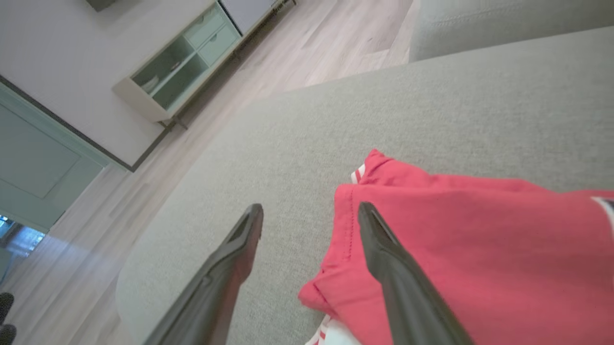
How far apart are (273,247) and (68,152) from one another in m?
2.852

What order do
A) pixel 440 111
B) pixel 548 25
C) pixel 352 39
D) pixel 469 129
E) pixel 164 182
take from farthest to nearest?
pixel 164 182 → pixel 352 39 → pixel 548 25 → pixel 440 111 → pixel 469 129

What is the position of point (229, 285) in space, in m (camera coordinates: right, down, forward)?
(-0.024, 0.029, 0.071)

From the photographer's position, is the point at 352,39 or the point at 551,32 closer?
the point at 551,32

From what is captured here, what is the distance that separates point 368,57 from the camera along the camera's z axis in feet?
3.697

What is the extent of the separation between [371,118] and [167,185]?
4.854 ft

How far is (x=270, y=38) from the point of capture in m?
2.225

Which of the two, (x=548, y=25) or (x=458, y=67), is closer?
(x=458, y=67)

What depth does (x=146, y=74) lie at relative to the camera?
1694 millimetres

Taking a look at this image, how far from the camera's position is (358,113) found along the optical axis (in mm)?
288

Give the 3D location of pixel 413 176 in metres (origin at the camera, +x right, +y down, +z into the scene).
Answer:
(0.074, -0.010, 0.164)

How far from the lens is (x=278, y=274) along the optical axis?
21.4cm

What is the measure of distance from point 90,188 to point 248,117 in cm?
261.0

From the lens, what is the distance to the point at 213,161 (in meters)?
0.434

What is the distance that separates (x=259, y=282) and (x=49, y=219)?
296.0cm

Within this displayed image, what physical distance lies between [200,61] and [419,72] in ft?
6.819

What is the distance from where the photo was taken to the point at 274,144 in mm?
344

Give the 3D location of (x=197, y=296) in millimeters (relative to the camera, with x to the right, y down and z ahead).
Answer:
(-30, 29, 63)

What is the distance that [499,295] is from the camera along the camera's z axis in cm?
10.4

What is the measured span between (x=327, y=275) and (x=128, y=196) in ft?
6.400

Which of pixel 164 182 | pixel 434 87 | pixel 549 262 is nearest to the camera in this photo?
pixel 549 262

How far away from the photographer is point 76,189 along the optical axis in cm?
217.5

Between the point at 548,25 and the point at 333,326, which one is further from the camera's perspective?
the point at 548,25
